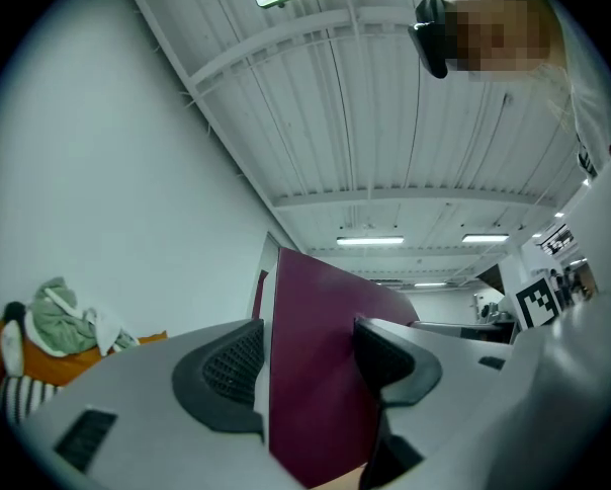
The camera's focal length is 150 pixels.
Q: Depth reading at the surface at <384, 257>?
1. 6.9 ft
2. 11.1 ft
A: 2. 11.1 ft
Q: How long would a straight line from the surface at <265, 190> to the surface at <185, 297> be?
1. 12.0 ft
2. 5.5 ft
3. 26.1 ft
A: 2. 5.5 ft
Q: So how far away from us is the surface at <265, 190> in this picture?
1. 3.6 ft
2. 7.0 ft
3. 13.4 ft
4. 1.9 ft
A: 2. 7.0 ft
Q: is the camera less than 3 ft away from the surface at <338, 129>
1. No
2. Yes
A: 1. No
Q: Between the surface at <204, 231> and the surface at <419, 298>, which is further from where the shot was taken?
1. the surface at <419, 298>
2. the surface at <204, 231>
A: 1. the surface at <419, 298>
Q: Which one is farther, camera-wise: the surface at <185, 297> or the surface at <273, 242>?
1. the surface at <185, 297>
2. the surface at <273, 242>
A: 2. the surface at <273, 242>
